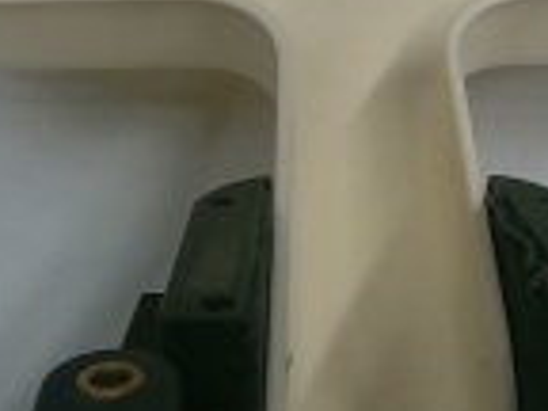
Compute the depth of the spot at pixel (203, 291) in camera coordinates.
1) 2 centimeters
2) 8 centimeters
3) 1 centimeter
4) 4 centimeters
2
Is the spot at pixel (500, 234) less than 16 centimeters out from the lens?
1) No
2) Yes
2
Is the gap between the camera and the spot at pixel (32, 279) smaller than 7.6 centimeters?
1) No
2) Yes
1
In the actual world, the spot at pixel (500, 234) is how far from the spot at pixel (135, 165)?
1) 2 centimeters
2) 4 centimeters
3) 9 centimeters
3
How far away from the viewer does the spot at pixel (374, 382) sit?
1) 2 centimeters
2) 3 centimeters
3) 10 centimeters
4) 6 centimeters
3
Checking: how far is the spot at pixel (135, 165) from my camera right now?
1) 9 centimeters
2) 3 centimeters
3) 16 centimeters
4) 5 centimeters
3
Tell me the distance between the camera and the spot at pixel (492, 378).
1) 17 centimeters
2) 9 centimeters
2
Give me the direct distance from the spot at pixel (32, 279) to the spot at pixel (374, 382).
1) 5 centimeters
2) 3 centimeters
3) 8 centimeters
3
